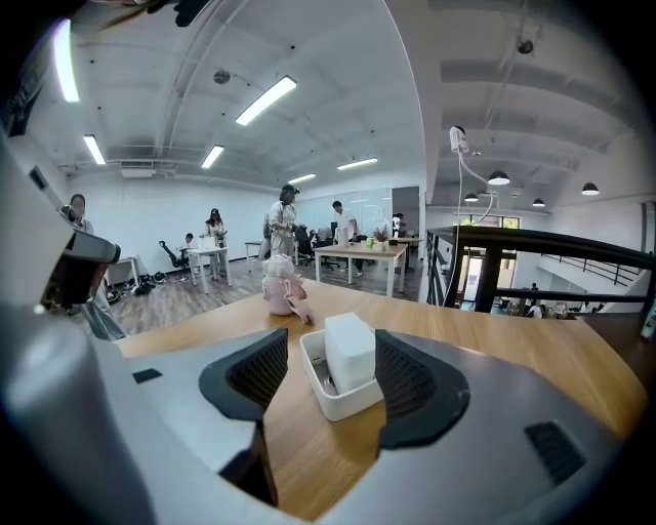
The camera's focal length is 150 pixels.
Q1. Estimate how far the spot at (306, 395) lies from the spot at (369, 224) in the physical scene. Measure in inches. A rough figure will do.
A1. around 200 inches

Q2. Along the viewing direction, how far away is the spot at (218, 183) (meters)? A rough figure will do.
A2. around 4.26 meters

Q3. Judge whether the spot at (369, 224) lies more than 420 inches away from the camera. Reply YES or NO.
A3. NO

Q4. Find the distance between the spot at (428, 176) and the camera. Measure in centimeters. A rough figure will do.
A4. around 268 centimeters

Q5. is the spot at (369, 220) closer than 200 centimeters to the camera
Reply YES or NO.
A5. NO

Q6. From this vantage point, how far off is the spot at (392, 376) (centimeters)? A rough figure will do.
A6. around 7 centimeters

